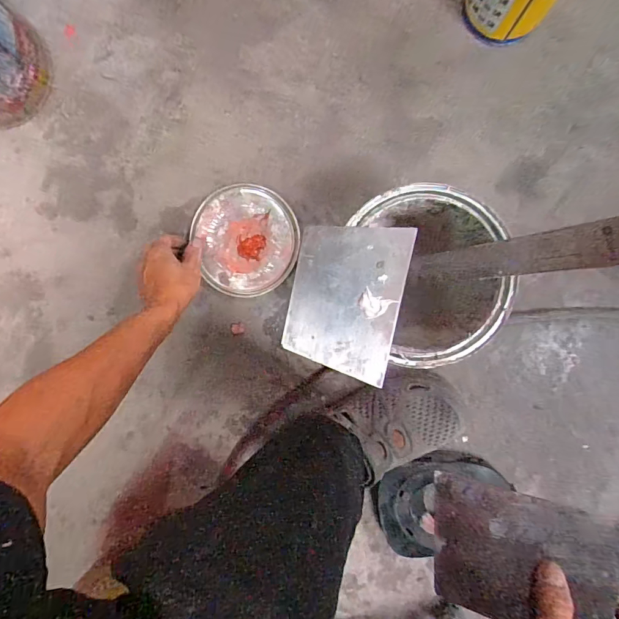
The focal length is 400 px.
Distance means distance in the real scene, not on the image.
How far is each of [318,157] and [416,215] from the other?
0.18m

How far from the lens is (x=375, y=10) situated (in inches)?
21.18

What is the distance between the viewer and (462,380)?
0.59 metres

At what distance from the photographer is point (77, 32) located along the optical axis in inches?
22.57

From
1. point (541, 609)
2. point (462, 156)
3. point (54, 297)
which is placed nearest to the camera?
point (541, 609)

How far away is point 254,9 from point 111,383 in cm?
52.1

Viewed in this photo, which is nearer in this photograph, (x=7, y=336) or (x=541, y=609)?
(x=541, y=609)

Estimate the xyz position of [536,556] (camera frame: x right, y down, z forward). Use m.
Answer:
(0.176, 0.191, 0.312)

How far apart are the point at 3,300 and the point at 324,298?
53.4cm

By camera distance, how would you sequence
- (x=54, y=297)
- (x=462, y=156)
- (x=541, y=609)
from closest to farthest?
(x=541, y=609) < (x=462, y=156) < (x=54, y=297)

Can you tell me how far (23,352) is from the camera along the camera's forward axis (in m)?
0.61

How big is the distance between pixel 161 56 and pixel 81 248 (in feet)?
0.98

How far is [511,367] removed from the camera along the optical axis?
0.56m

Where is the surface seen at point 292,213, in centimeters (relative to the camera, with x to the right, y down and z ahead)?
(-2.3, -13.4, 56.1)

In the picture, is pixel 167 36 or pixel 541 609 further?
pixel 167 36

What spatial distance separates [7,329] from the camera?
2.016ft

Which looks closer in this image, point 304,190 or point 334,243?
point 334,243

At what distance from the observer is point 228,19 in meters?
0.56

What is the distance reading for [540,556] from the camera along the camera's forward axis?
0.31 m

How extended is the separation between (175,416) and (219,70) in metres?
0.51

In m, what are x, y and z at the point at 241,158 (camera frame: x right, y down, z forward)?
(-0.096, -0.215, 0.574)

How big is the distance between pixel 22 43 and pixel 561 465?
953 mm

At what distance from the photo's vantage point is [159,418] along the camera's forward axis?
24.43 inches
